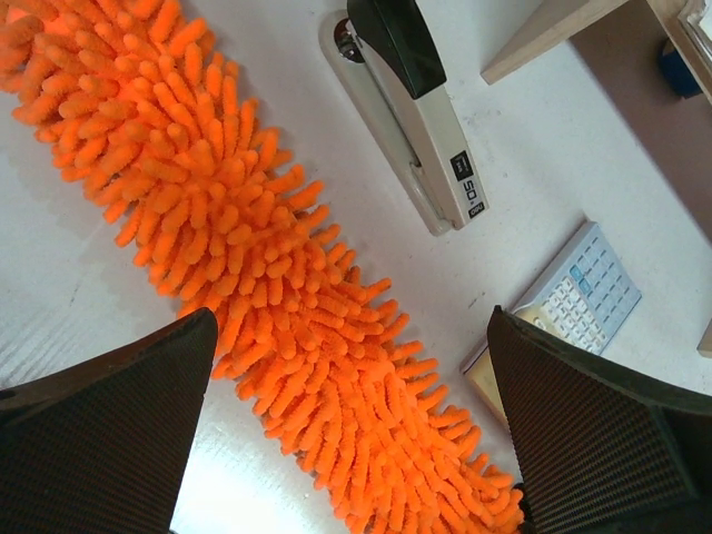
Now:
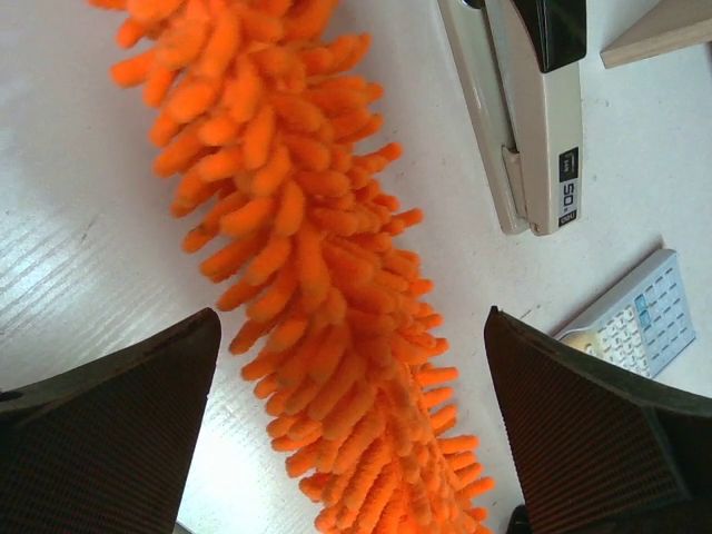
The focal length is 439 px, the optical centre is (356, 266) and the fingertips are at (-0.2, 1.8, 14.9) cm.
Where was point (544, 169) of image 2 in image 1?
[442, 173]
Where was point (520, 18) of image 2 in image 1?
[386, 64]
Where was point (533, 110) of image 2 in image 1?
[419, 130]
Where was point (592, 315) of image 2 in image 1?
[534, 292]
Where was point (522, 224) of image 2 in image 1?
[444, 224]
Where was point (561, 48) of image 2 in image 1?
[426, 78]
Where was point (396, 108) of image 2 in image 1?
[313, 152]
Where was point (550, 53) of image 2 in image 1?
[416, 84]
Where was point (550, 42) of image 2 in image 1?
[416, 76]
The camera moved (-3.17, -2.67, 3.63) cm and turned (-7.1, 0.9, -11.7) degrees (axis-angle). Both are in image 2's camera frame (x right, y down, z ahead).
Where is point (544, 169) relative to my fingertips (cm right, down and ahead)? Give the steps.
In image 1: (442, 173)
Lens distortion: small
With the camera's turn undone = (442, 173) rotated by (7.1, -0.9, 11.7) degrees = (461, 135)
Shift in x = 461 - 544 = -83 px
Pixels from centre = 461 - 356 = 105 px
Depth = (focal length * move right - pixels from centre * move ahead) / shift = (439 * (-3.17) - 105 * 3.63) / (-83) = (-1391.63 - 381.15) / (-83) = -1772.78 / (-83) = 21.4 cm
Right of the camera = (x - centre x) * depth / focal length = (544 - 356) * 21.4 / 439 = 9.2 cm
Down from the camera = (y - centre y) * depth / focal length = (169 - 266) * 21.4 / 439 = -4.7 cm
From the fingertips = (right, down, depth) - fingertips = (9.2, -4.7, 21.4) - (-0.2, 1.8, 14.9) = (9.4, -6.5, 6.5) cm
Would the fingertips close on that exact spot? no
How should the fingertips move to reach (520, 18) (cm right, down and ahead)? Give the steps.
In image 1: (386, 64)
Lens distortion: small
With the camera's turn undone = (386, 64) rotated by (7.1, -0.9, 11.7) degrees = (430, 5)
Shift in x = 430 - 520 = -90 px
Pixels from centre = 430 - 356 = 74 px
Depth = (focal length * move right - pixels from centre * move ahead) / shift = (439 * (-3.17) - 74 * 3.63) / (-90) = (-1391.63 - 268.62) / (-90) = -1660.25 / (-90) = 18.4 cm
Right of the camera ~ 7.0 cm
Down from the camera ~ -10.6 cm
From the fingertips = (right, down, depth) - fingertips = (7.0, -10.6, 18.4) - (-0.2, 1.8, 14.9) = (7.2, -12.4, 3.5) cm
Would the fingertips close on that exact spot? no
